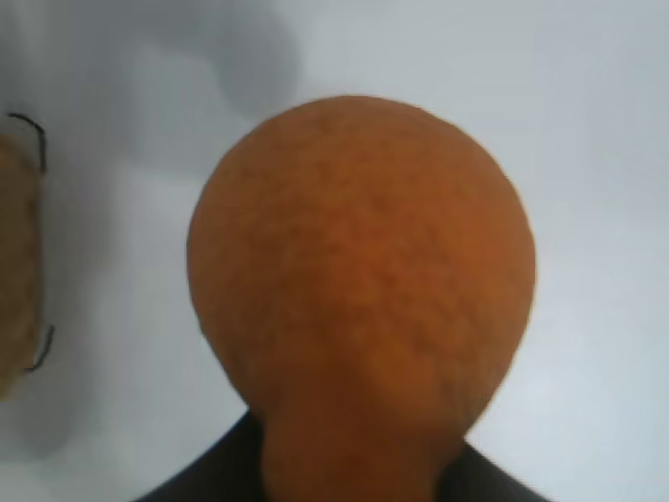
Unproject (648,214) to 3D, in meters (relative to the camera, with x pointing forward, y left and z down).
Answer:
(0.318, -0.183, -0.014)

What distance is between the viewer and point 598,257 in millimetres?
319

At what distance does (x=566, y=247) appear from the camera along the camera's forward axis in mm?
321

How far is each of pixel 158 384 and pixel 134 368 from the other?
0.059 feet

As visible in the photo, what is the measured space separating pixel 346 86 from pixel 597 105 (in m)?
0.15

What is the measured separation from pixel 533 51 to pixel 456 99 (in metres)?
0.05

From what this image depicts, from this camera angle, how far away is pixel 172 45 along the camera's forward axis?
0.35 metres

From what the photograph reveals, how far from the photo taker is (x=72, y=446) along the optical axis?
0.34 m

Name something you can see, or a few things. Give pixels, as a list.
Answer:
- orange (366, 283)
- basket (16, 272)

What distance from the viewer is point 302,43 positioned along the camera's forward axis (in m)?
0.34

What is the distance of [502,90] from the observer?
0.33m

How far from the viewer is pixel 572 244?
1.053 ft

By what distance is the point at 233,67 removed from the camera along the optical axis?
13.54 inches

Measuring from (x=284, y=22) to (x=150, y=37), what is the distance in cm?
8.7

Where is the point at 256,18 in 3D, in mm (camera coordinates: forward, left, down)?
(345, 52, -141)
